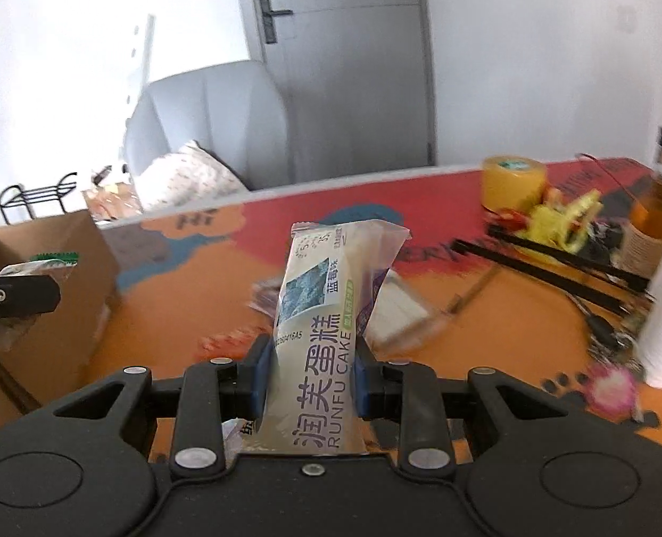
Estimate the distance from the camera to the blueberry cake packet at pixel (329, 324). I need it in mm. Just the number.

127

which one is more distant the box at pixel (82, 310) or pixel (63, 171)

pixel (63, 171)

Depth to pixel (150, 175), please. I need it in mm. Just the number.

905

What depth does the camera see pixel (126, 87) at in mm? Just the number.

1591

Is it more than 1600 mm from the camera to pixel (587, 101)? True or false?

False.

